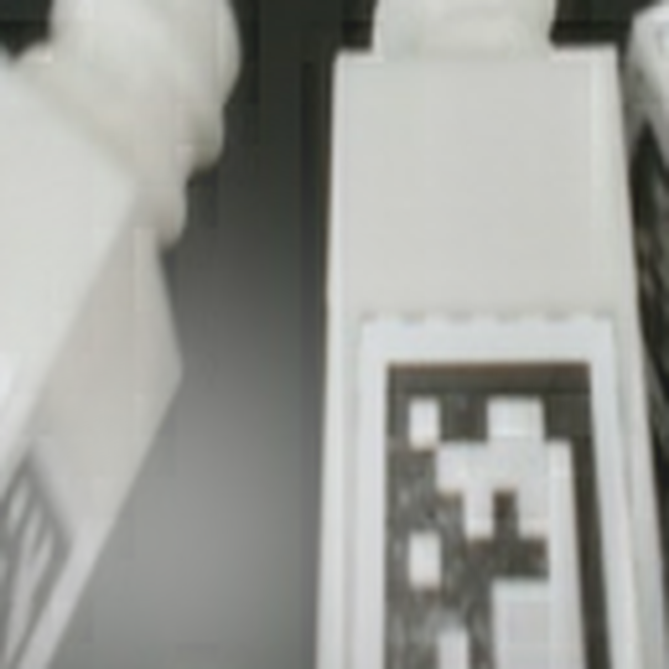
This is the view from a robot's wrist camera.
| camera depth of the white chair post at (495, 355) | 76 mm |
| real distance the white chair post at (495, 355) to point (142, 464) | 66 mm |
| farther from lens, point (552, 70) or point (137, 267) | point (137, 267) |
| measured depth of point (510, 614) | 70 mm |
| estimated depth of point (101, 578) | 121 mm |
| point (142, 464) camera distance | 125 mm |
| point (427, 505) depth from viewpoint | 74 mm |
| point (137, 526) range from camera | 123 mm |
